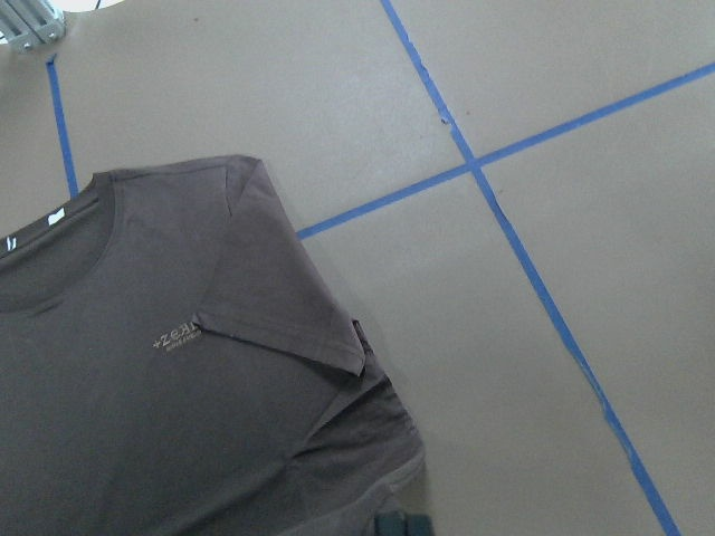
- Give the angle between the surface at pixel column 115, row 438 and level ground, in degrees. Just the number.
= 0
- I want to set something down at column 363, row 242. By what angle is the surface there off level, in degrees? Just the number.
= 0
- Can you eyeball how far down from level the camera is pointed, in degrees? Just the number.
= 68
